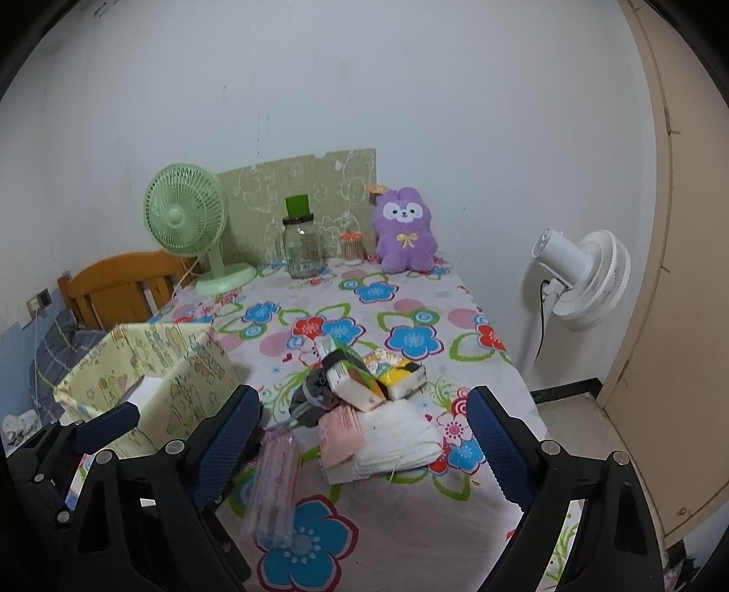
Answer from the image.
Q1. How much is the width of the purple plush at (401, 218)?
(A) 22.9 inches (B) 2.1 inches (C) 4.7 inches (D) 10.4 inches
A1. C

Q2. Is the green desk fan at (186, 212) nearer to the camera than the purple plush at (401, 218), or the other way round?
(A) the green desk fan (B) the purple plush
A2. A

